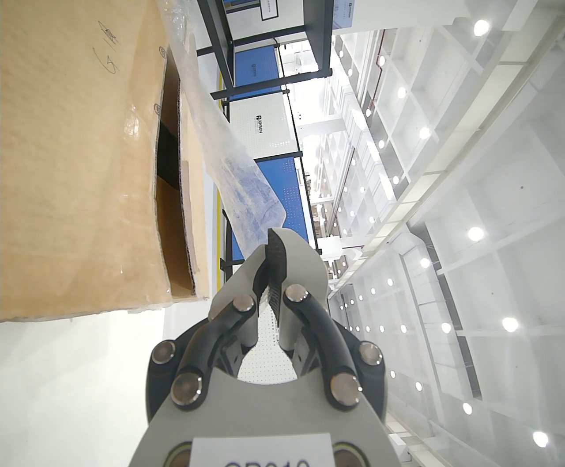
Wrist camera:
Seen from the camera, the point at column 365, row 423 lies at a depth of 51 mm.
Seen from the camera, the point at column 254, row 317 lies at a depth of 81 mm.
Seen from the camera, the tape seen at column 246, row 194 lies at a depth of 144 mm.
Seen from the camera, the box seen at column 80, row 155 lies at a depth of 104 mm.
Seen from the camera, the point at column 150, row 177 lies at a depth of 152 mm.
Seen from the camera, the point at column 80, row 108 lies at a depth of 107 mm.
